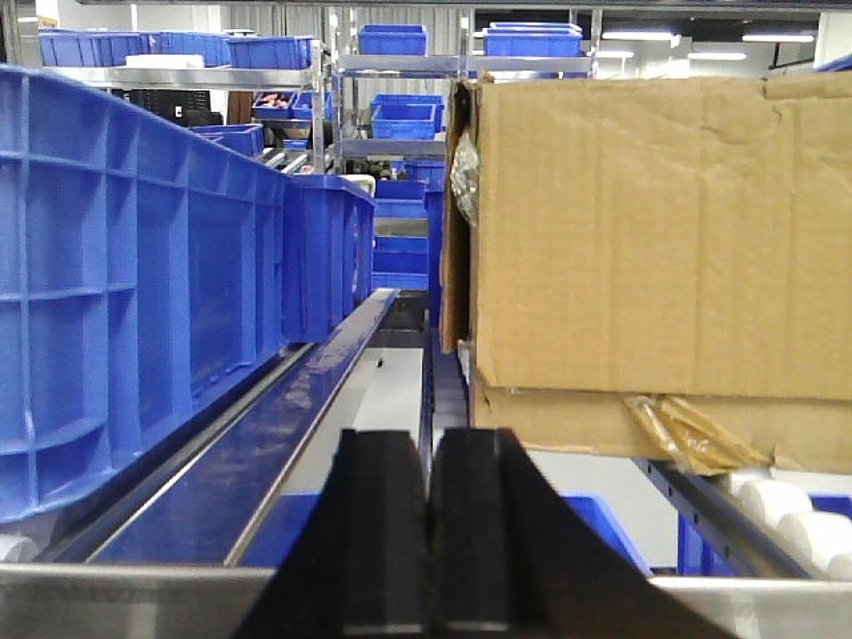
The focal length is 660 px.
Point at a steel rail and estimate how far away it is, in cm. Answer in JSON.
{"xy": [121, 599], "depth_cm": 20.5}
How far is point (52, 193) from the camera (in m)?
0.246
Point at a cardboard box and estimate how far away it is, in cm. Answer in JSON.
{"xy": [666, 240], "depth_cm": 32.0}
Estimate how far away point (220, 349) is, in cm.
43.6
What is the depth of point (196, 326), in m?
0.380
